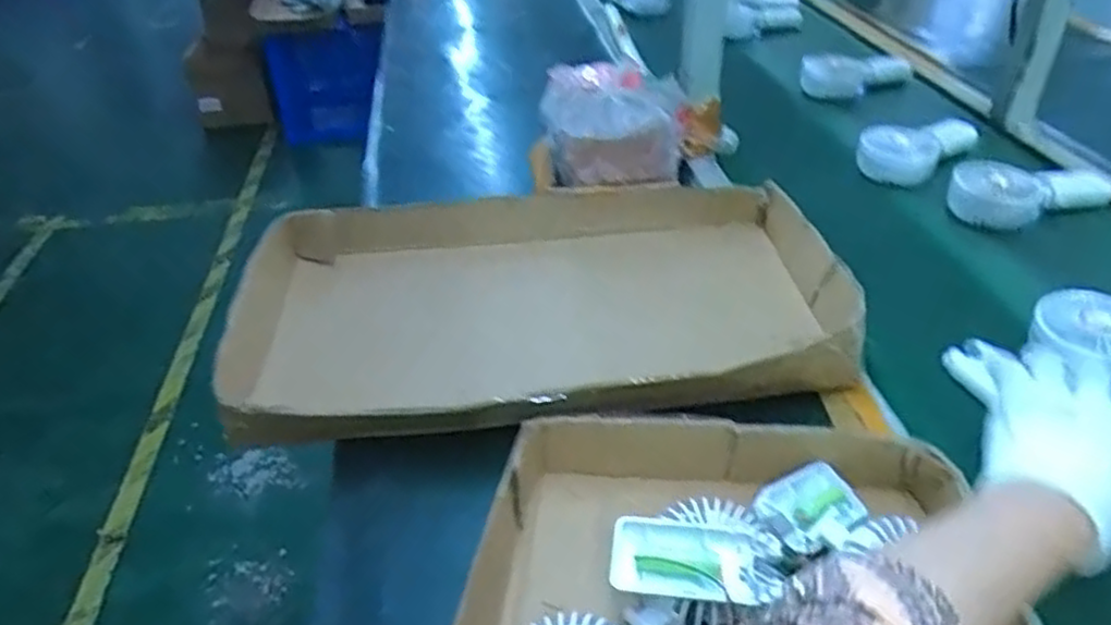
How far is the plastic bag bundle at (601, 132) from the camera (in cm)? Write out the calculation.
Edges: (544, 124), (679, 124)
True span ~ 15.8 cm
Apparent span = 679 - 544 = 135 px
Focal length ~ 770 px
Distance = focal length * true span / apparent span = 770 * 15.8 / 135 = 90.1 cm
